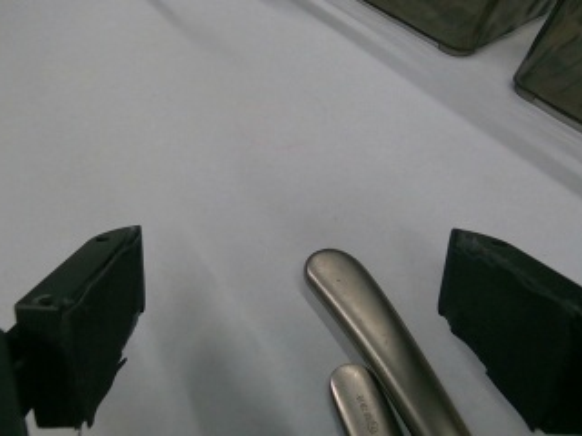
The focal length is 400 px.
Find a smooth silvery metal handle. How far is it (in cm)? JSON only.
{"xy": [342, 284], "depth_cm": 12.0}
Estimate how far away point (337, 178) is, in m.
0.149
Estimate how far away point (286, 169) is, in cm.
15.3
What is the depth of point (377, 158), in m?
0.154
